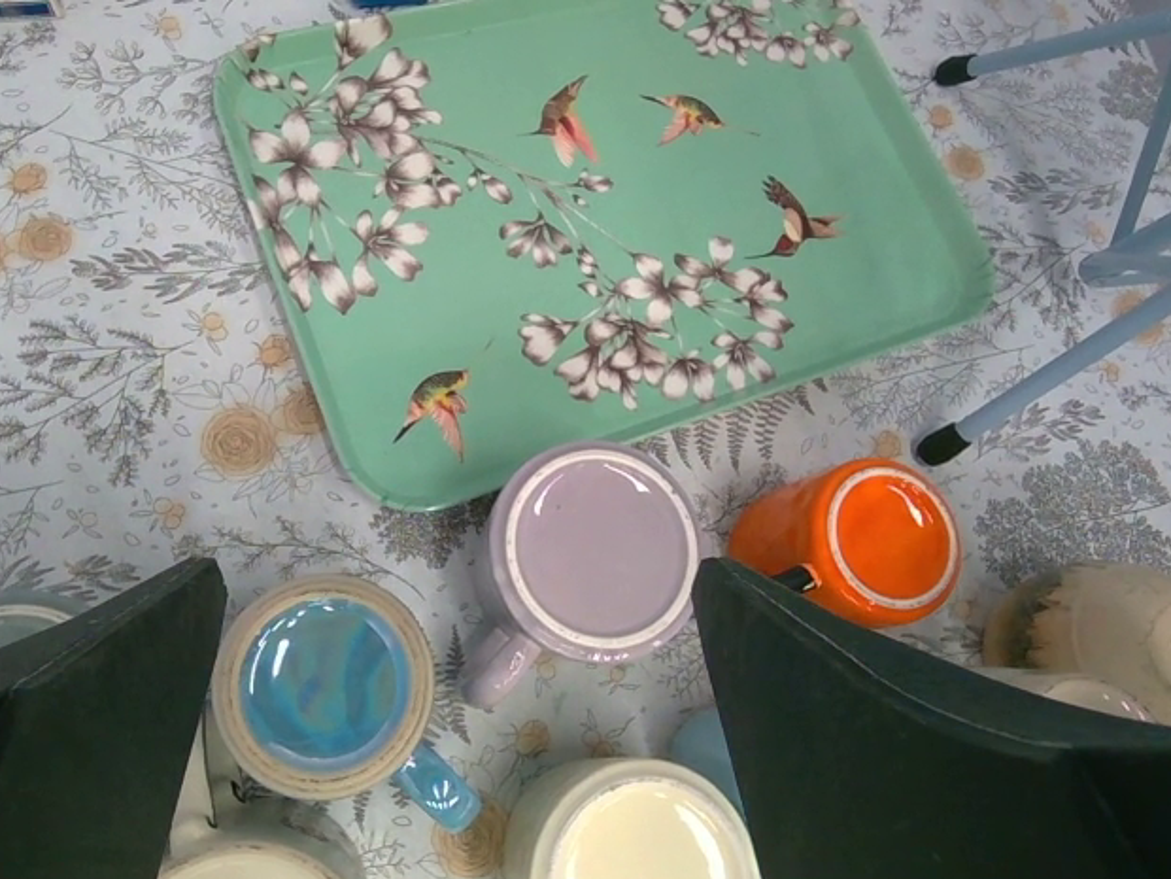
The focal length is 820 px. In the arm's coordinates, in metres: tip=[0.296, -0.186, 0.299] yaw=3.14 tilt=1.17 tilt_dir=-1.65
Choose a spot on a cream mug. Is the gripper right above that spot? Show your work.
Cream mug: at (624, 832)
Spot straight below the gripper: (390, 636)
Offset right in the image ≈ 0.101 m
Offset up in the image ≈ -0.077 m
Image right, in the arm's axes = (cos(yaw), sin(yaw)) = (cos(3.14), sin(3.14)) = (-1.000, 0.002)
Image up, in the arm's axes = (-sin(yaw), cos(yaw)) = (-0.002, -1.000)
Move = offset right × image right + offset up × image up = 0.101 × (-1.000, 0.002) + (-0.077) × (-0.002, -1.000) = (-0.101, 0.077) m
Target = tip + move = (0.296, -0.186) + (-0.101, 0.077) = (0.195, -0.109) m
Distance to move = √((-0.101)² + 0.077²) = 0.127 m
Lined up (within 0.02 m)? 0.127 ≥ 0.02, so no
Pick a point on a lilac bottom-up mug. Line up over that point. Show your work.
Lilac bottom-up mug: at (592, 547)
Spot straight below the gripper: (390, 636)
Offset right in the image ≈ 0.092 m
Offset up in the image ≈ 0.043 m
Image right, in the arm's axes = (cos(yaw), sin(yaw)) = (cos(3.14), sin(3.14)) = (-1.000, 0.002)
Image up, in the arm's axes = (-sin(yaw), cos(yaw)) = (-0.002, -1.000)
Move = offset right × image right + offset up × image up = 0.092 × (-1.000, 0.002) + 0.043 × (-0.002, -1.000) = (-0.092, -0.043) m
Target = tip + move = (0.296, -0.186) + (-0.092, -0.043) = (0.204, -0.229) m
Distance to move = √((-0.092)² + (-0.043)²) = 0.102 m
Lined up to begin with (within 0.02 m)? 0.102 ≥ 0.02, so no
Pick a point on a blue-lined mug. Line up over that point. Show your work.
Blue-lined mug: at (323, 660)
Spot straight below the gripper: (390, 636)
Offset right in the image ≈ -0.025 m
Offset up in the image ≈ -0.010 m
Image right, in the arm's axes = (cos(yaw), sin(yaw)) = (cos(3.14), sin(3.14)) = (-1.000, 0.002)
Image up, in the arm's axes = (-sin(yaw), cos(yaw)) = (-0.002, -1.000)
Move = offset right × image right + offset up × image up = -0.025 × (-1.000, 0.002) + (-0.010) × (-0.002, -1.000) = (0.025, 0.010) m
Target = tip + move = (0.296, -0.186) + (0.025, 0.010) = (0.321, -0.176) m
Distance to move = √(0.025² + 0.010²) = 0.027 m
Lined up to begin with (within 0.02 m)? 0.027 ≥ 0.02, so no
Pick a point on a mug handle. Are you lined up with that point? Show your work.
Mug handle: at (429, 783)
Spot straight below the gripper: (390, 636)
Offset right in the image ≈ 0.018 m
Offset up in the image ≈ -0.056 m
Image right, in the arm's axes = (cos(yaw), sin(yaw)) = (cos(3.14), sin(3.14)) = (-1.000, 0.002)
Image up, in the arm's axes = (-sin(yaw), cos(yaw)) = (-0.002, -1.000)
Move = offset right × image right + offset up × image up = 0.018 × (-1.000, 0.002) + (-0.056) × (-0.002, -1.000) = (-0.018, 0.056) m
Target = tip + move = (0.296, -0.186) + (-0.018, 0.056) = (0.278, -0.130) m
Distance to move = √((-0.018)² + 0.056²) = 0.059 m
Lined up (within 0.02 m)? 0.059 ≥ 0.02, so no
